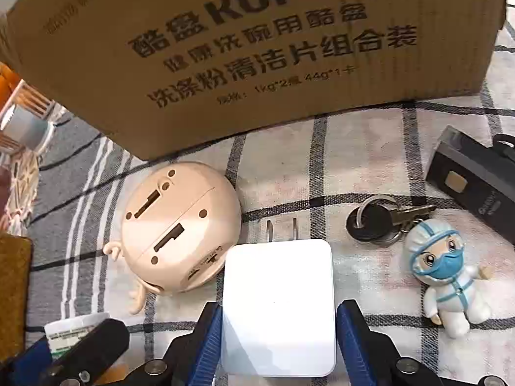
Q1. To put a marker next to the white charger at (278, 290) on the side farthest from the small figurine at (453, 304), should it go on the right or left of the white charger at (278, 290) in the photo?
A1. left

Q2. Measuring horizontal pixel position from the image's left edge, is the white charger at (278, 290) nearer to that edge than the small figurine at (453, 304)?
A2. yes

